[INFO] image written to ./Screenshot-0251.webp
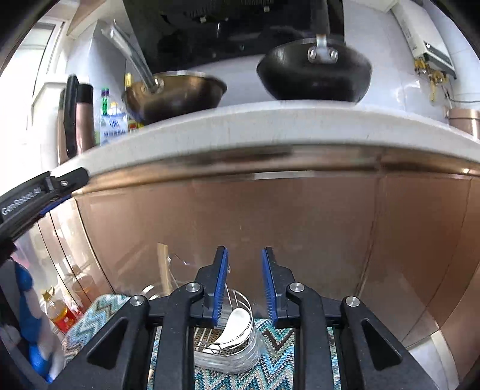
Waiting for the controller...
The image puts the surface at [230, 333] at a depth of 17 centimeters.
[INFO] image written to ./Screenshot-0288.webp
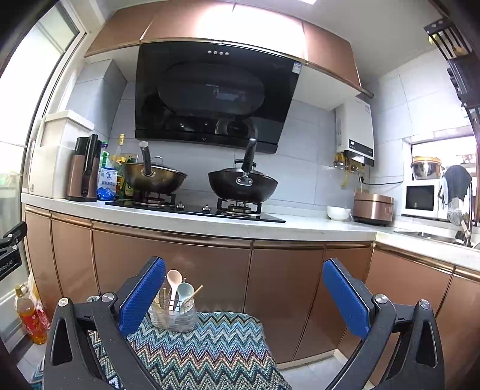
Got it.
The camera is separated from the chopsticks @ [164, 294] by 47 centimeters.
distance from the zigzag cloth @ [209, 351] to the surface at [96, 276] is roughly 48 centimeters
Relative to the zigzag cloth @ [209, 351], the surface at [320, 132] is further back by 85 centimeters.
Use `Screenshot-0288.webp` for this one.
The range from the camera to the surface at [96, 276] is 48 centimeters.
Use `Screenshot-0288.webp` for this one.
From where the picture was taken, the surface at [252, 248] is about 58 centimeters away.
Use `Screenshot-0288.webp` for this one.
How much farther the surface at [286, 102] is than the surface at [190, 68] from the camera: 19 centimeters.
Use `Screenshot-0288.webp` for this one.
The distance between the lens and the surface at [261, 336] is 46 centimeters.
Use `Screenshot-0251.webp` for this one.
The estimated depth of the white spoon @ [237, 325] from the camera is 18 centimeters.
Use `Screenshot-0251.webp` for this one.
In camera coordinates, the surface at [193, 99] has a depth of 41 centimeters.
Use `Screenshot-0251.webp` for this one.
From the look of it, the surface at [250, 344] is 18 centimeters from the camera.
